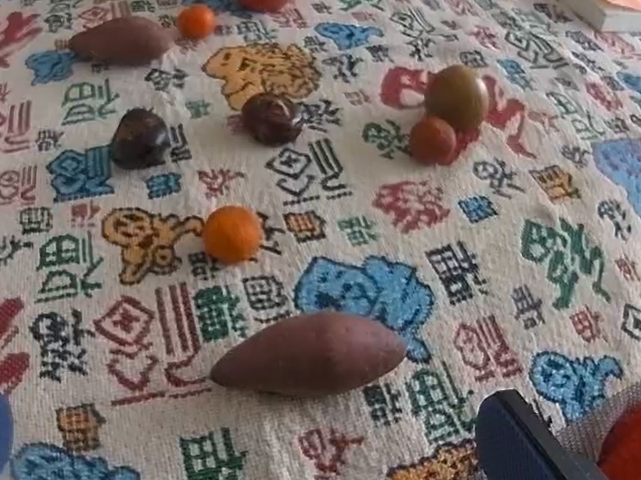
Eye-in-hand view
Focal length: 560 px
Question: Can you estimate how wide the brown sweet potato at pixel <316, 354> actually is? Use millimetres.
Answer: 37

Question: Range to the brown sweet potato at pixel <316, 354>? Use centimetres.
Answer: 23.7

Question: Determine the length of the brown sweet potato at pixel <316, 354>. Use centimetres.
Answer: 8.8

